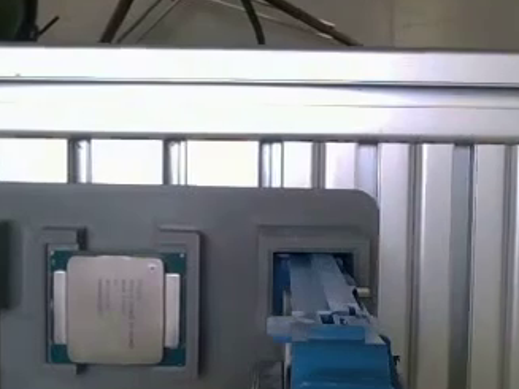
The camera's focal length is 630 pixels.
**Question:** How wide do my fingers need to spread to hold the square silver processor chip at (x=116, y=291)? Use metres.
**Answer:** Around 0.037 meters across.

